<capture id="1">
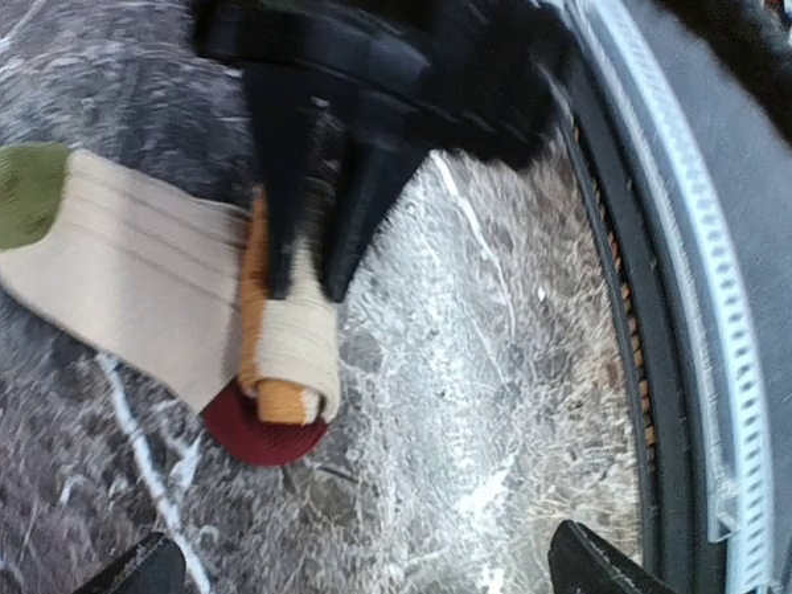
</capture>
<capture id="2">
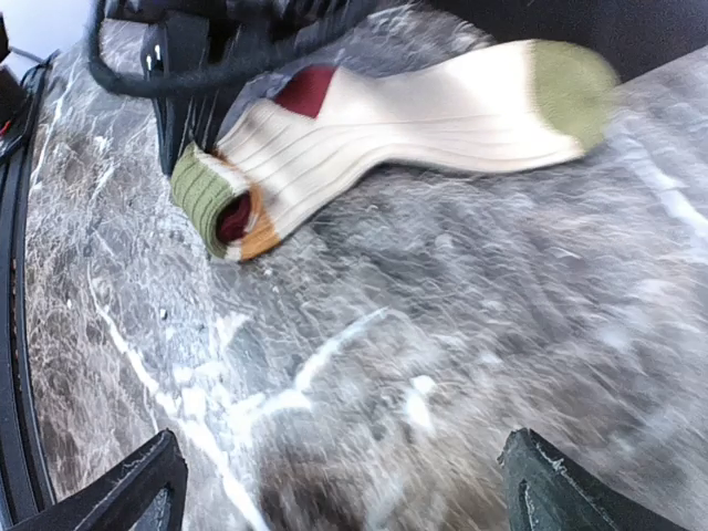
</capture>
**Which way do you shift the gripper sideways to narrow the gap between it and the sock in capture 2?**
right

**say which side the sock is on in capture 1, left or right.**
left

